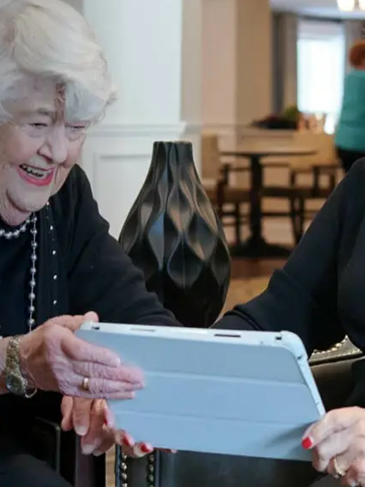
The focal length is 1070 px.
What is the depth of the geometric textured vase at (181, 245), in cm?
221.7
